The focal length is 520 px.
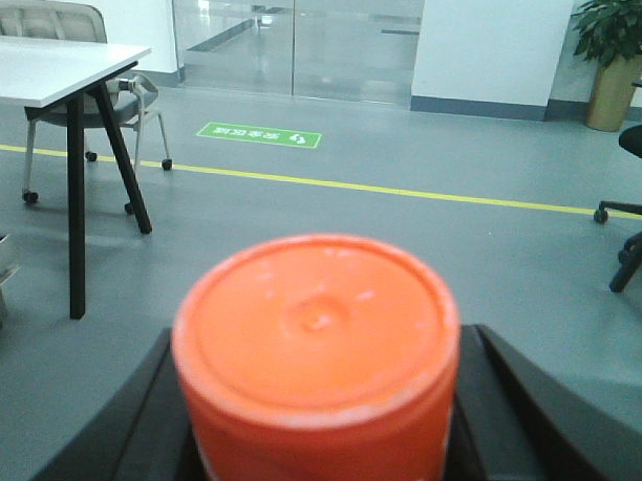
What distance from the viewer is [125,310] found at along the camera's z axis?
1.74 m

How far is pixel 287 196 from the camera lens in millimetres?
2549

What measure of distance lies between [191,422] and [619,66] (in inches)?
159.20

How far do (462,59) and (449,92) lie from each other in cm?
24.5

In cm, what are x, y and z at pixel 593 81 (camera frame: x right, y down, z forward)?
(193.4, -113.7, 369.4)

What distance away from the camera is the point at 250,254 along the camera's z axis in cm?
9.5

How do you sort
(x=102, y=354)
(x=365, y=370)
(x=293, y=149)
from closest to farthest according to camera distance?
(x=365, y=370), (x=102, y=354), (x=293, y=149)

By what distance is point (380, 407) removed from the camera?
0.07 meters

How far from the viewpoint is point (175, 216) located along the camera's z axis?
7.626ft

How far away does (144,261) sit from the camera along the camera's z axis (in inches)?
78.60

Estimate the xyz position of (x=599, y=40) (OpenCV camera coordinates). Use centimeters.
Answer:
(179.9, -129.8, 334.8)

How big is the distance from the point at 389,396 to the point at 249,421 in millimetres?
19

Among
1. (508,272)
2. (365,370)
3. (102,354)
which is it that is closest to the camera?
(365,370)

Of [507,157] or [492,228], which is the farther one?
[507,157]

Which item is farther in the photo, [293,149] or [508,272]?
[293,149]

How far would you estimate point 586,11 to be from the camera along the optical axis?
3415 millimetres

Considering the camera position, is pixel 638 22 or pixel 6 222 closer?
pixel 6 222

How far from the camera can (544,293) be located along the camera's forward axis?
1923 mm

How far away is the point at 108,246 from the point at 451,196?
1.62 metres

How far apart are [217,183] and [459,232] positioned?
4.012 feet

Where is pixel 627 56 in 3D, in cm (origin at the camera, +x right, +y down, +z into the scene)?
(196.7, -118.7, 332.6)

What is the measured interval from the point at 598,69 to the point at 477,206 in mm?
1850

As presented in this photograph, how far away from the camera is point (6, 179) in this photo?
260.7 cm
